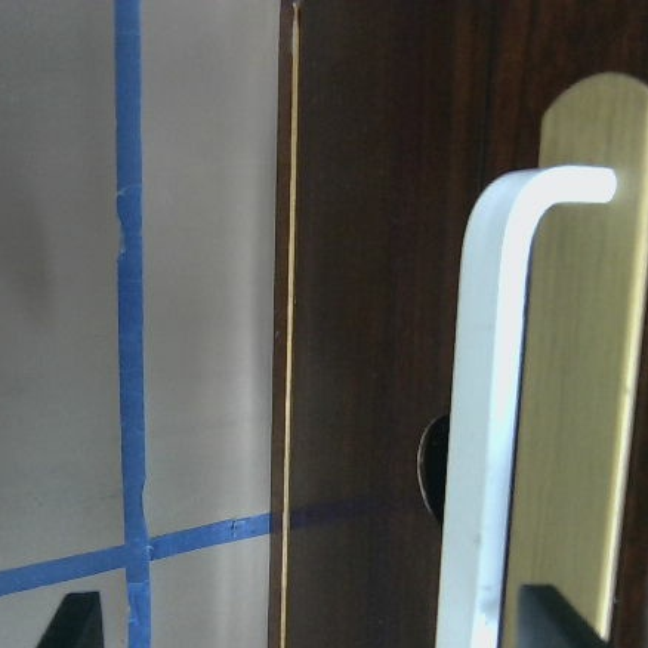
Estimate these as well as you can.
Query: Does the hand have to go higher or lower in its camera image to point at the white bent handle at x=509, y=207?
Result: up
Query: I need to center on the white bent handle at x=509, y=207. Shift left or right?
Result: right
